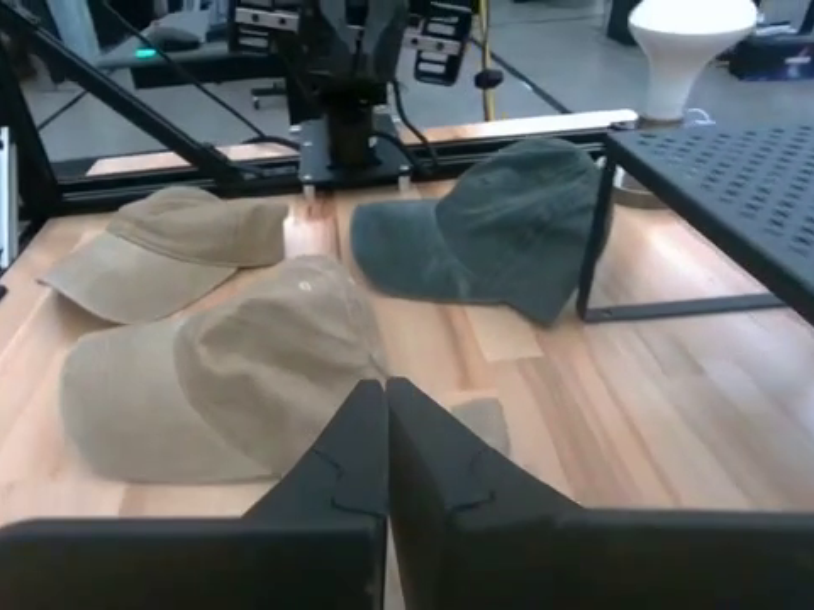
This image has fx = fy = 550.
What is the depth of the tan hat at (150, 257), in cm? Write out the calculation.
Physical size ≈ 18.3 cm
Edge pixels: (68, 298), (270, 200)
Apparent size = sqrt((270 - 68)^2 + (298 - 200)^2) = 225 px
Depth = focal length * physical size / apparent size = 550 * 18.3 / 225 = 44.7 cm
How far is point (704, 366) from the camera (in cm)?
36.3
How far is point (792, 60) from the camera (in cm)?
296.5
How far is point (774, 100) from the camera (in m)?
2.722
